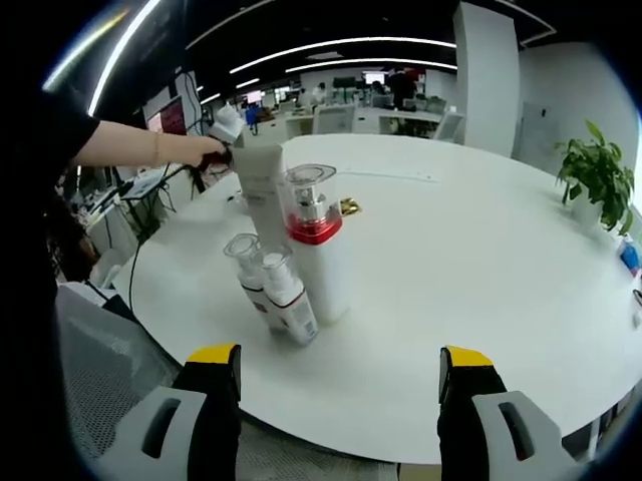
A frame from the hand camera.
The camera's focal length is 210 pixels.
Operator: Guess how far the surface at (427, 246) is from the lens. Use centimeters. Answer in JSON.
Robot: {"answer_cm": 31.7}
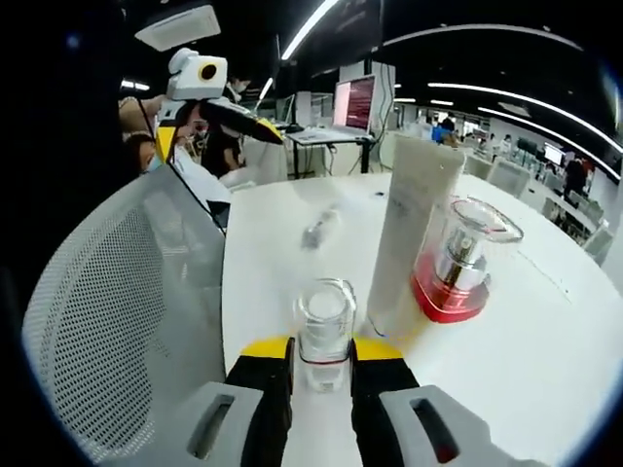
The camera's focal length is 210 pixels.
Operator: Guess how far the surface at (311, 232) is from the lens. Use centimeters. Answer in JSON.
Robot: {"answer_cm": 32.4}
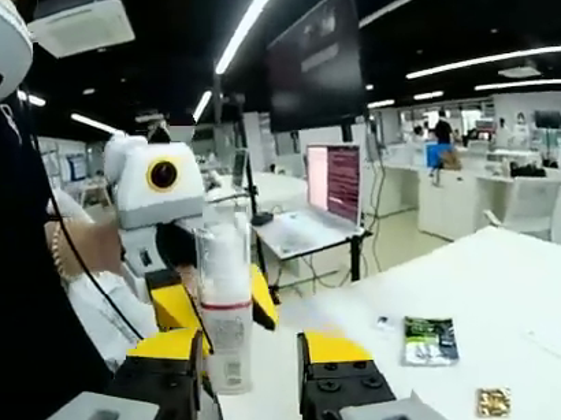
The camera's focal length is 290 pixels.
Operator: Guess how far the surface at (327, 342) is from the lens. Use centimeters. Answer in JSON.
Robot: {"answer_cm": 9.4}
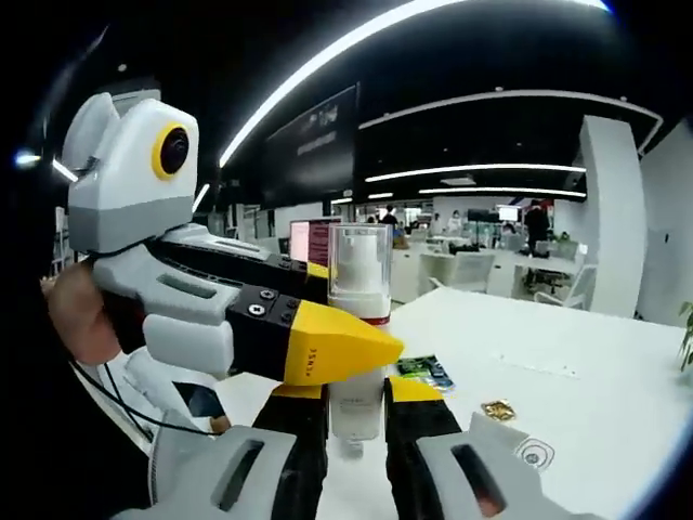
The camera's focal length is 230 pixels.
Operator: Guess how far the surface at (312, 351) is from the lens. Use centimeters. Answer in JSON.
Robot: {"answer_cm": 6.9}
